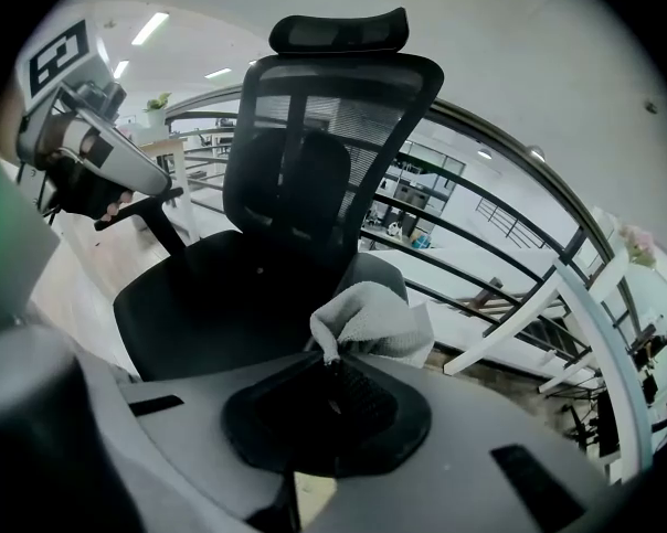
(1) Nearer to camera: the cloth, or pixel (391, 118)? If it isn't there, say 'null'.
Solution: the cloth
(2) is pixel (458, 295) closer than 1 meter to the camera
(yes/no)
Solution: no
(3) distance pixel (197, 353) and pixel (369, 167)
Solution: 0.473 meters
